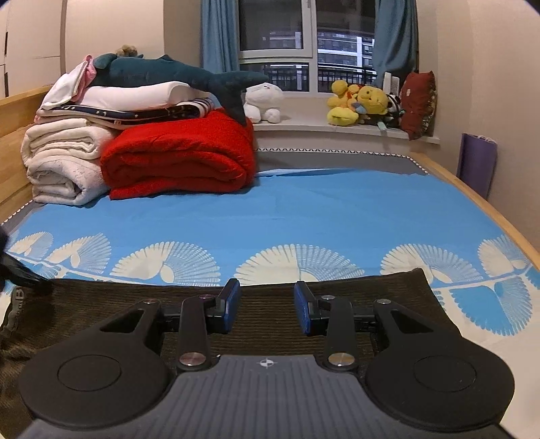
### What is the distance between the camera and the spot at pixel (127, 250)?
Roughly 22.8 inches

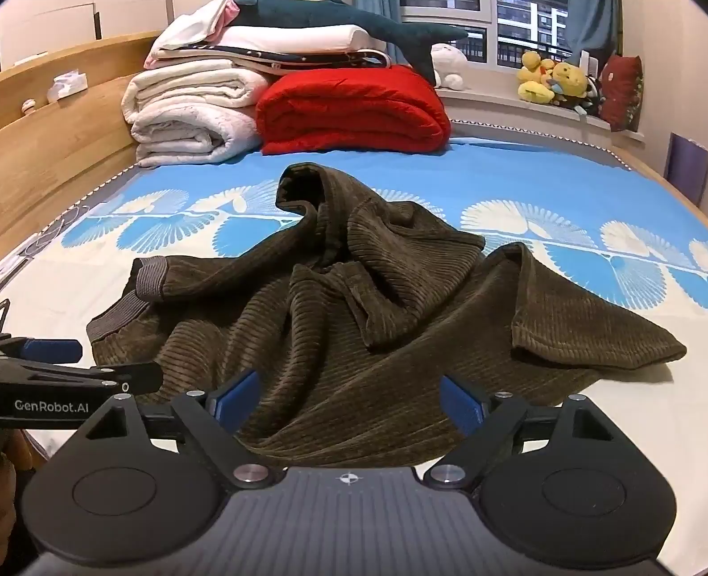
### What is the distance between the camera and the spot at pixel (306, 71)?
Roughly 33.8 inches

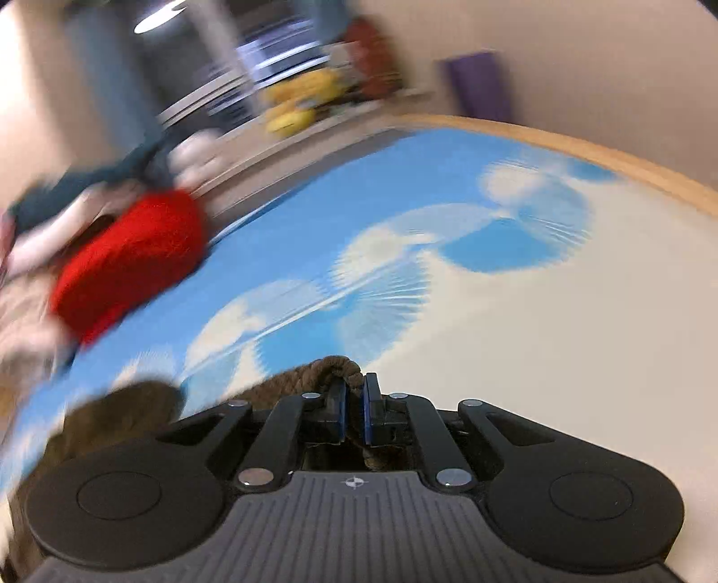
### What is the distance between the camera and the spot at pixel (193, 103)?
Roughly 64.7 inches

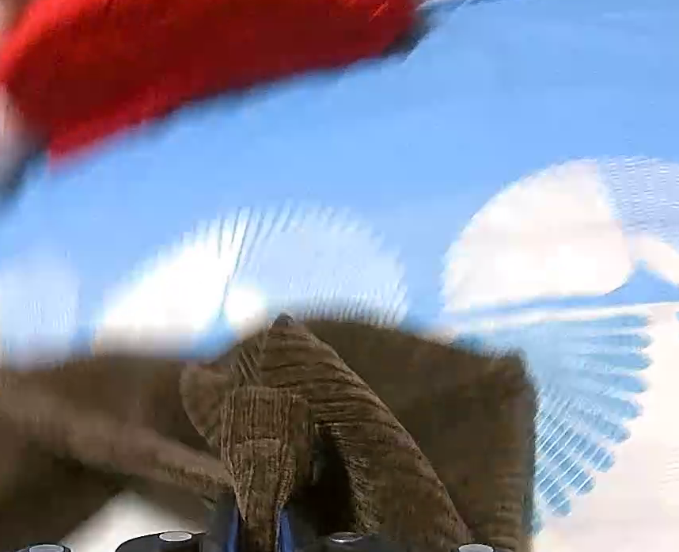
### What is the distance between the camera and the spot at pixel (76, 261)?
Roughly 24.5 inches

